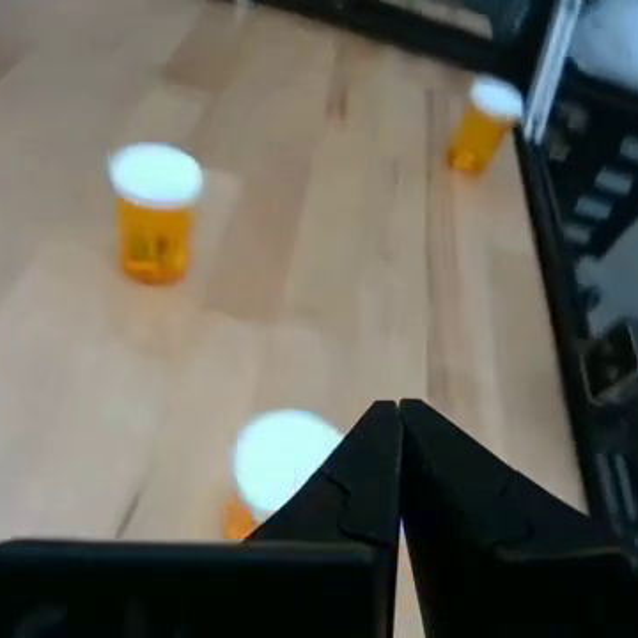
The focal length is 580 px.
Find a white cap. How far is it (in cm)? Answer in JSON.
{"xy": [155, 171], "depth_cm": 29.1}
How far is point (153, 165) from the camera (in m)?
0.29
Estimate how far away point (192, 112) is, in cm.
44.5
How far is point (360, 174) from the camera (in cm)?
45.2
